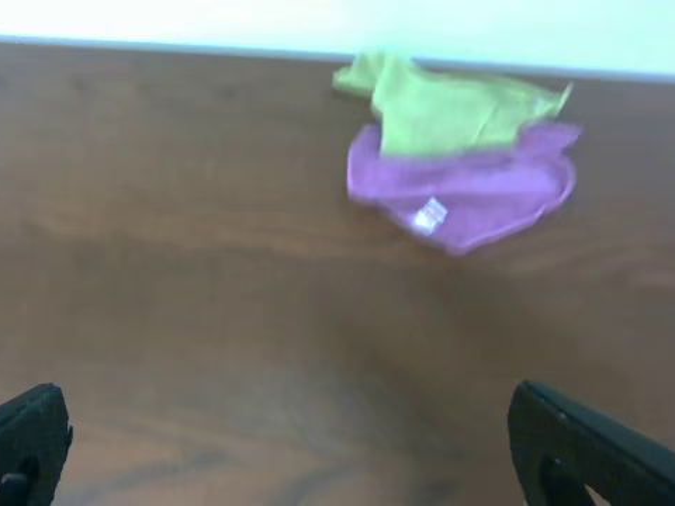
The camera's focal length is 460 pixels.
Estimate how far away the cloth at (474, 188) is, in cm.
45.2
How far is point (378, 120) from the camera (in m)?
0.543
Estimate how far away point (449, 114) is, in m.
0.474
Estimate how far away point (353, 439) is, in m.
0.325
